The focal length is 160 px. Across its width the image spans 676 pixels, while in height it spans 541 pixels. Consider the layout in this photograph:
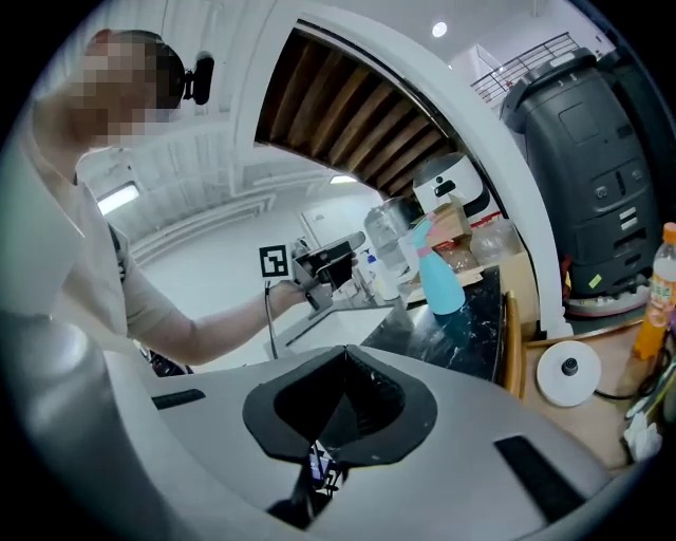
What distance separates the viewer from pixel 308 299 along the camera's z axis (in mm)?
284

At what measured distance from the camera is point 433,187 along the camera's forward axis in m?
1.04

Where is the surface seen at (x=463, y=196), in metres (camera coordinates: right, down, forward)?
(0.839, -0.526, 0.914)

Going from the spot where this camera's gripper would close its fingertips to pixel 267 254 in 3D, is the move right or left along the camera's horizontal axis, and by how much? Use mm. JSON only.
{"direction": "left", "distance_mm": 119}

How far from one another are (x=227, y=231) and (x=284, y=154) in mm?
1533

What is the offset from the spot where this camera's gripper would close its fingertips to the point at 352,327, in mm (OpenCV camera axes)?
(33, 138, 411)

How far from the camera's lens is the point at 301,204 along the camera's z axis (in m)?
3.06

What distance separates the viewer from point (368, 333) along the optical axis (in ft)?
1.33

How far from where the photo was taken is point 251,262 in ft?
7.80

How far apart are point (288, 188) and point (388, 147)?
6.186ft

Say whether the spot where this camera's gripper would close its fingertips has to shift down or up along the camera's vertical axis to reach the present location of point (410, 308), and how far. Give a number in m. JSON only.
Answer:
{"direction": "down", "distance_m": 0.048}

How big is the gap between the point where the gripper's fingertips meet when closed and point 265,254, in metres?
0.20

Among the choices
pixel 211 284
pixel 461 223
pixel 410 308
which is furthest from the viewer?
pixel 211 284

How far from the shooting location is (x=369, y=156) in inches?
71.42

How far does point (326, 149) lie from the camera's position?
67.61 inches

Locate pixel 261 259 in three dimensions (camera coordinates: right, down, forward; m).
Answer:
(-0.139, -0.018, 0.248)

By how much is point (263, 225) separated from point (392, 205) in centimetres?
220.2

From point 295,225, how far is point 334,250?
9.582ft

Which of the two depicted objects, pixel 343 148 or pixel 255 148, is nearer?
pixel 255 148

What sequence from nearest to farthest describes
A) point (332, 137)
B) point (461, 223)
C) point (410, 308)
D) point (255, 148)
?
point (410, 308)
point (461, 223)
point (255, 148)
point (332, 137)

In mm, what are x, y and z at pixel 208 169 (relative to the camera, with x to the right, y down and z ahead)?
(-1599, -1186, 1348)

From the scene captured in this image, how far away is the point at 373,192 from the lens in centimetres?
428.0

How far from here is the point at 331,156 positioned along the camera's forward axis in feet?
5.89

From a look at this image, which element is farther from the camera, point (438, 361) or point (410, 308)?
point (410, 308)

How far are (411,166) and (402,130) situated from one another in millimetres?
619

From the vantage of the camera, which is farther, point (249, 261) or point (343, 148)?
point (249, 261)

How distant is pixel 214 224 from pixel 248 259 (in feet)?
2.63
